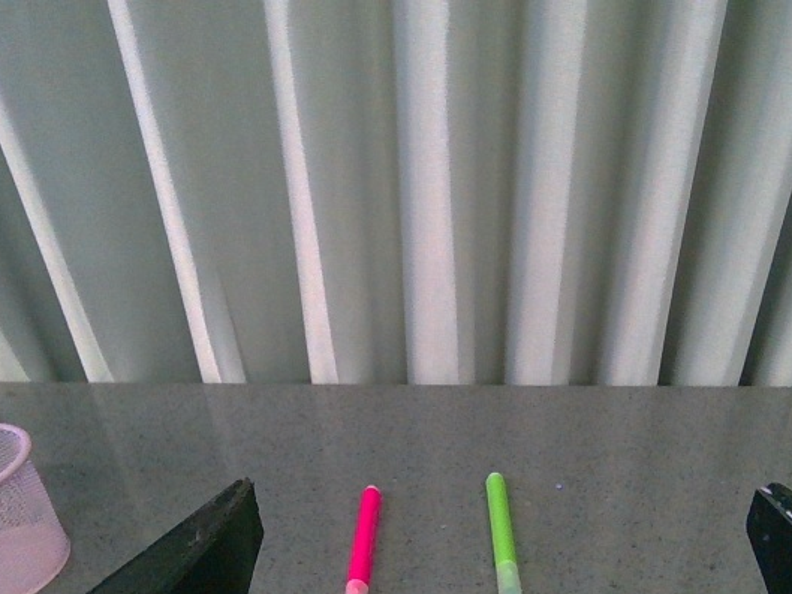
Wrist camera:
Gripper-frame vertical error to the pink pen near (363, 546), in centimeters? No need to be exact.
26cm down

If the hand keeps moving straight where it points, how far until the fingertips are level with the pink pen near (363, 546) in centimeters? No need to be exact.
24cm

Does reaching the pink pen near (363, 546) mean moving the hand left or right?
left

